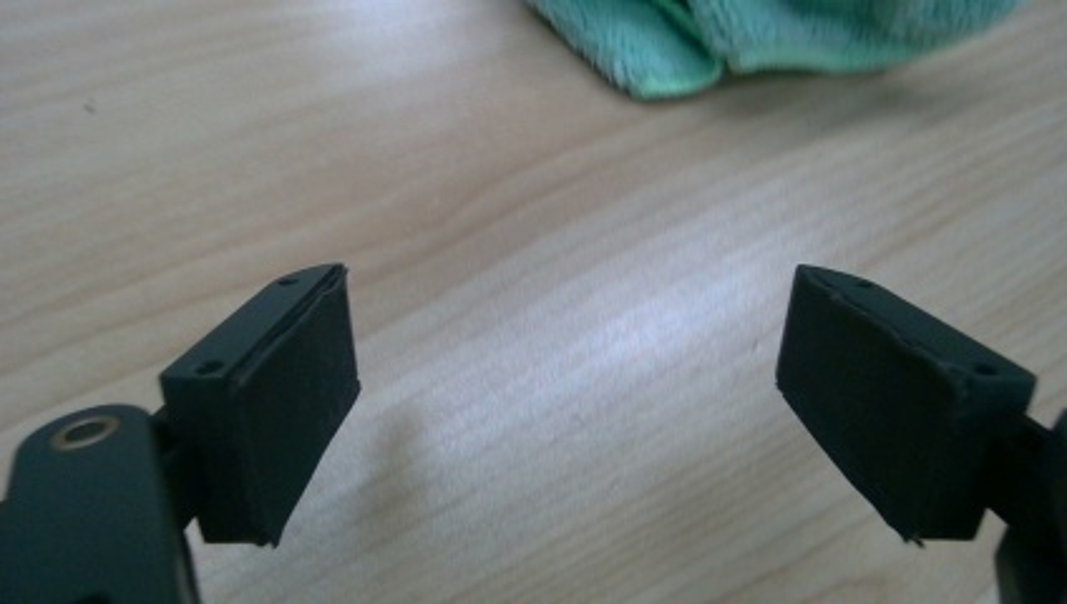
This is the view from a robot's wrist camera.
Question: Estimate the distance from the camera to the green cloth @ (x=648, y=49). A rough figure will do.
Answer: 18 cm or so.

